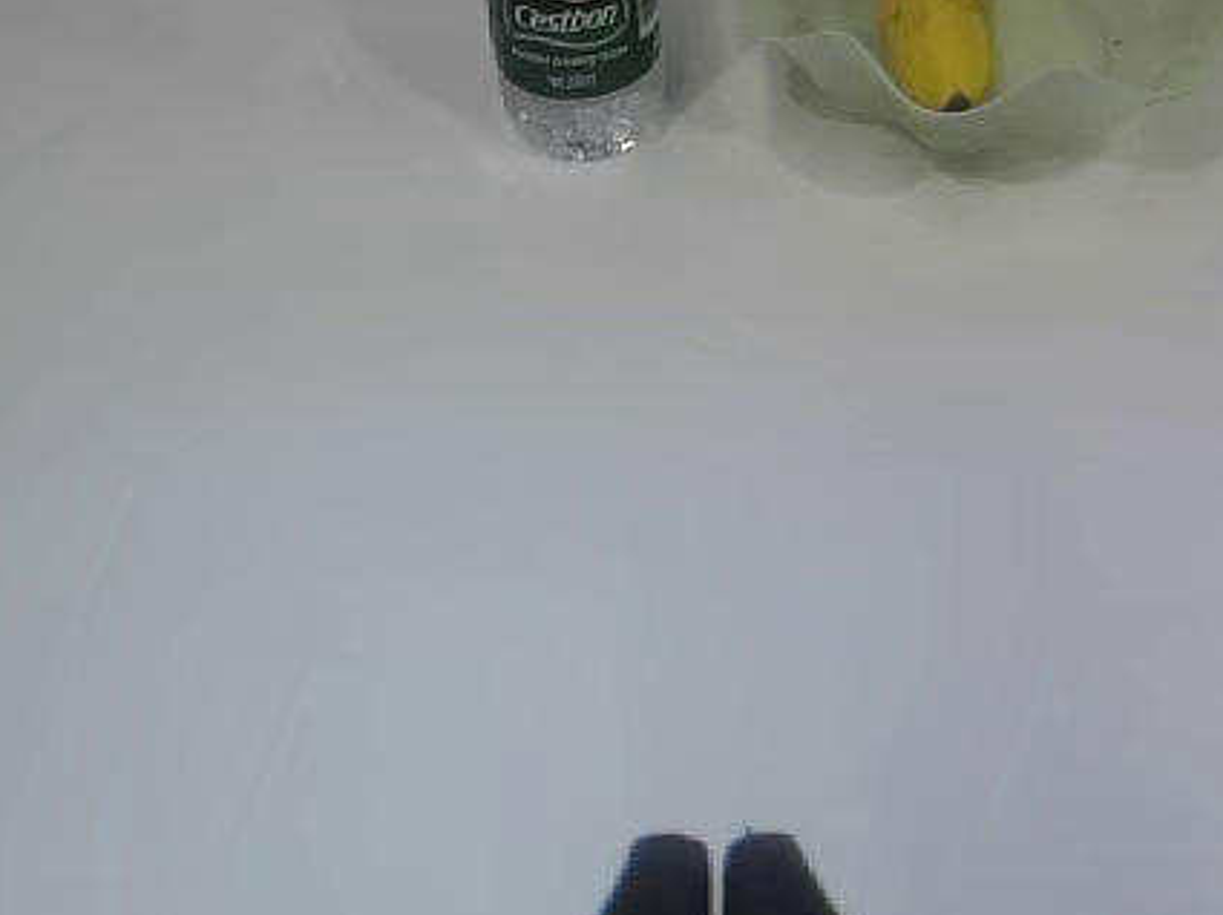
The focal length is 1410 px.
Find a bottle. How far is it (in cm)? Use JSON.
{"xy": [571, 24], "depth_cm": 47.7}
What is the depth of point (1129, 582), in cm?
39.6
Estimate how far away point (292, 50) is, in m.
0.56
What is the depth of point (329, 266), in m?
0.49
